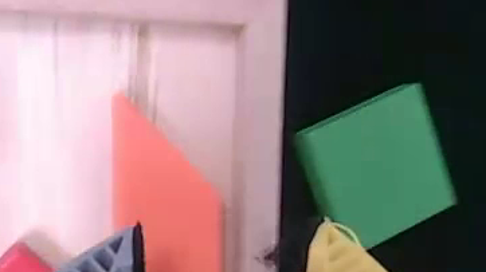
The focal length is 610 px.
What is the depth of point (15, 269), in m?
0.138
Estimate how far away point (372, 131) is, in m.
0.160
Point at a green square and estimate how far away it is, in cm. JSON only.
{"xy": [372, 160], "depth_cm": 16.0}
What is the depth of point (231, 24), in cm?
15.3
